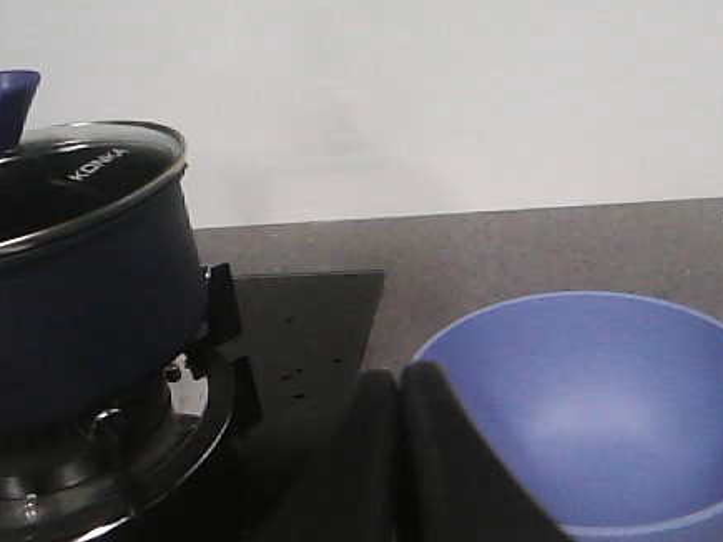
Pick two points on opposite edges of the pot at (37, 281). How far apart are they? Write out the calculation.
Real size ≈ 16.3 cm
Opposite edges: (35, 73), (35, 431)
Size in the image = 431 - 73 = 358 px
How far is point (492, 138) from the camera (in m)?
0.647
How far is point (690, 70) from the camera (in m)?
0.619
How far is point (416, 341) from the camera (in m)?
0.506
